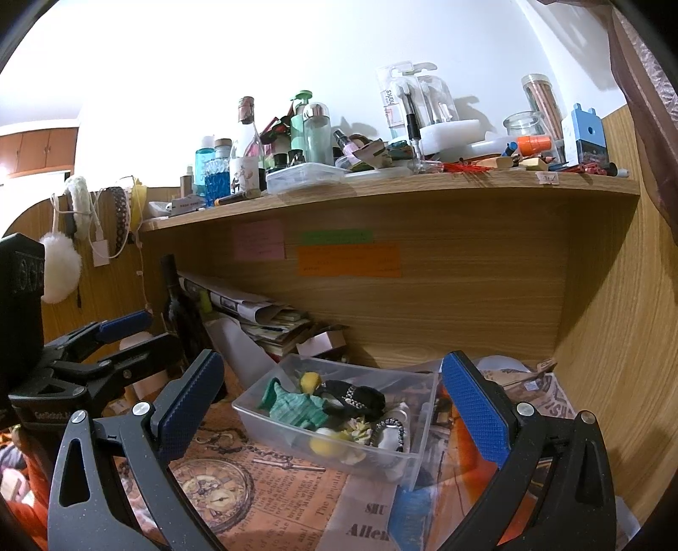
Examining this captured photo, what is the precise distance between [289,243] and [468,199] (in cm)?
35.4

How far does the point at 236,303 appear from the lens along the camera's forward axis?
1.491 feet

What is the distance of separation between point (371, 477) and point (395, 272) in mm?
336

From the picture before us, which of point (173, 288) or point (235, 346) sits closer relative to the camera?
point (173, 288)

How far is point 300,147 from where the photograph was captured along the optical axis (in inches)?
15.18

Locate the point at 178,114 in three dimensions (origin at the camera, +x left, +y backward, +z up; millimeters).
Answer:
(500, -614, 540)

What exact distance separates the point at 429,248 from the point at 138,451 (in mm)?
449

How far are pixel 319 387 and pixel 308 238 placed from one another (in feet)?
0.944

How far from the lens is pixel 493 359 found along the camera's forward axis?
0.411 m

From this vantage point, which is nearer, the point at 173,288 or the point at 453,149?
the point at 453,149

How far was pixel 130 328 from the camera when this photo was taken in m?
0.179

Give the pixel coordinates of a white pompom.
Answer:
(59, 266)

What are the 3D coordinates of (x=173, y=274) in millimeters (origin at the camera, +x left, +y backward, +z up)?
(280, -403, 12)

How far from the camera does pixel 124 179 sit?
36.6 centimetres

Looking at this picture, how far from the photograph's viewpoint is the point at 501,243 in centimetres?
36.9

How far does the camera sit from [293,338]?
490 millimetres

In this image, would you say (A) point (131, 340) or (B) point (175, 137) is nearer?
(A) point (131, 340)

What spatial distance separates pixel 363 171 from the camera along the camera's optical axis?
0.248 m
